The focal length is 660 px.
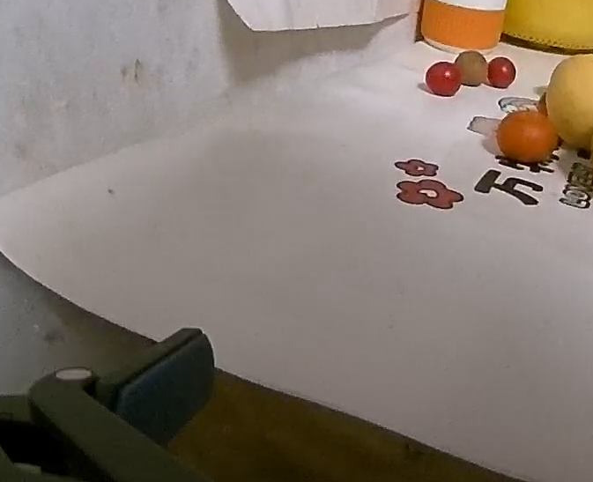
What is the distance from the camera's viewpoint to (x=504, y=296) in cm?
22.3

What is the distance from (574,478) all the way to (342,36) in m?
0.387

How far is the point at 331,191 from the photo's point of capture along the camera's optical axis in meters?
0.289

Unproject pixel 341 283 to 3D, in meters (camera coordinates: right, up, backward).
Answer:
(0.015, -0.015, -0.226)

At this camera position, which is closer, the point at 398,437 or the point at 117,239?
the point at 398,437

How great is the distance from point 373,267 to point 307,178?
7.7 cm

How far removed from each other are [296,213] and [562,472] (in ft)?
0.501

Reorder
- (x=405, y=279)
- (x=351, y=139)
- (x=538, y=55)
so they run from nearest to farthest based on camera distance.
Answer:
1. (x=405, y=279)
2. (x=351, y=139)
3. (x=538, y=55)

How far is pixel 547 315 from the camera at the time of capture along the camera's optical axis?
0.213m

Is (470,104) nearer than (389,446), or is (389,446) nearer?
(389,446)

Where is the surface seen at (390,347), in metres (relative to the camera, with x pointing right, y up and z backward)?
(0.028, -0.033, -0.196)

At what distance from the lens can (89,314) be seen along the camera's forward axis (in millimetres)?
205

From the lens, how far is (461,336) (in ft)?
0.662

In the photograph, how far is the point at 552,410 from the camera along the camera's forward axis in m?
0.172

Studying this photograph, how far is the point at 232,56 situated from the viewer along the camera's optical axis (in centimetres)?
36.9

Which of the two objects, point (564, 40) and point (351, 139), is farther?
point (564, 40)

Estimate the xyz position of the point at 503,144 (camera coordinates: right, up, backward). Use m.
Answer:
(0.112, 0.052, -0.341)

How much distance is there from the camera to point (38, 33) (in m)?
0.247

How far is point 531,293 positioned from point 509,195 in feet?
0.288

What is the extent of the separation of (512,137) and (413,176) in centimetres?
6.8

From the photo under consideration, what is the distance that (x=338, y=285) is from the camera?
0.736ft

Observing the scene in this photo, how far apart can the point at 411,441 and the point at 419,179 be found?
17.4cm

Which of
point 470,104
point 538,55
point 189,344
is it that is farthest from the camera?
point 538,55
